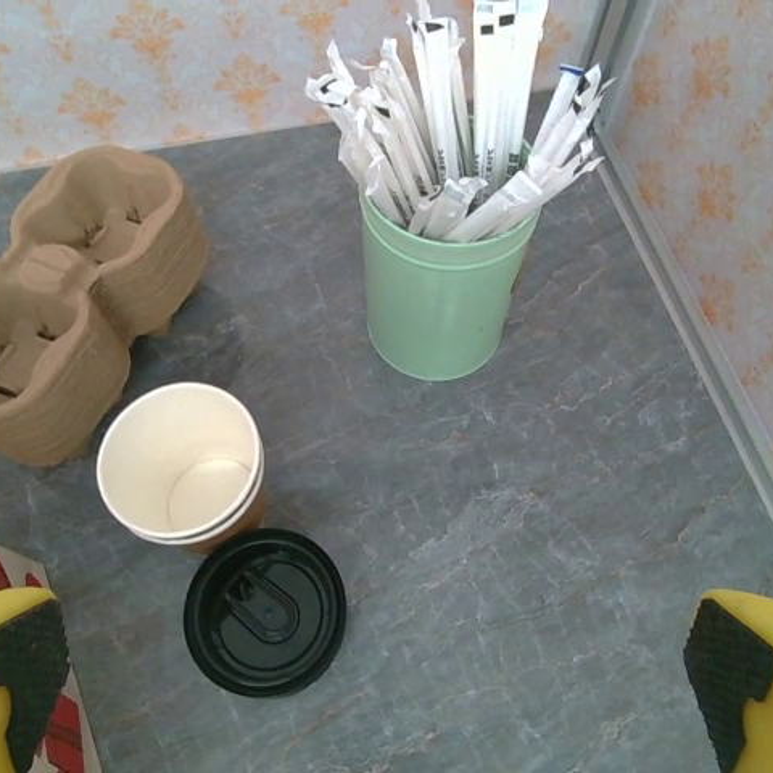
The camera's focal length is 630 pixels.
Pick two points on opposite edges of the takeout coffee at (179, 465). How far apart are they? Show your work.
True size: about 9.0 cm
Endpoints: (179, 384), (179, 545)
Apparent size = 545 - 384 = 161 px
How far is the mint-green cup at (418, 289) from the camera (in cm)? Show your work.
True size: about 9.5 cm
Endpoints: (366, 284), (508, 299)
Apparent size = sqrt((508 - 366)^2 + (299 - 284)^2) = 143 px
Depth = focal length * true size / apparent size = 630 * 9.5 / 143 = 41.9 cm
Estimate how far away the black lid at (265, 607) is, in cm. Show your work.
True size: about 8.9 cm
Endpoints: (265, 529), (265, 696)
Apparent size = 696 - 529 = 167 px
Depth = focal length * true size / apparent size = 630 * 8.9 / 167 = 33.6 cm
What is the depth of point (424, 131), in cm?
34.8
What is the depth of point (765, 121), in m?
0.448
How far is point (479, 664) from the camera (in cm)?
38.5
